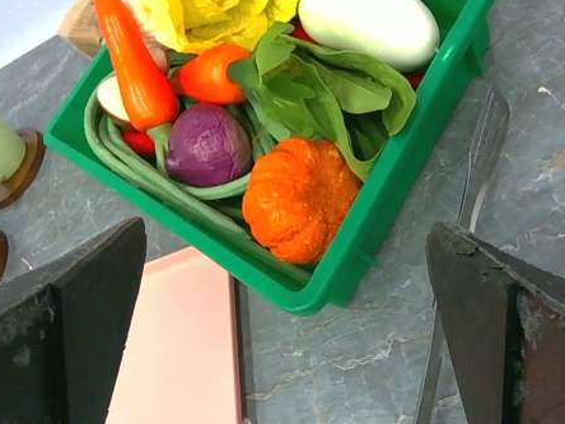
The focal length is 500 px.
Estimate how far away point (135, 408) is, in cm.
36.7
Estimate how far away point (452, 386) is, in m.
0.27
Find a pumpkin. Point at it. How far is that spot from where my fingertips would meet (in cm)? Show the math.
Where the fingertips would meet: pixel (283, 231), depth ≈ 14.9 cm
Pumpkin: pixel (302, 186), depth ≈ 29.0 cm
Ahead = object depth - fingertip depth = 29.0 - 14.9 = 14.1 cm
Right of the fingertips ≈ 0.9 cm
Down from the fingertips ≈ -0.9 cm
Distance = sqrt(ahead^2 + right^2 + down^2) = sqrt(14.1^2 + 0.9^2 + (-0.9)^2) = 14.2 cm
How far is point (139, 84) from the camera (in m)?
0.42
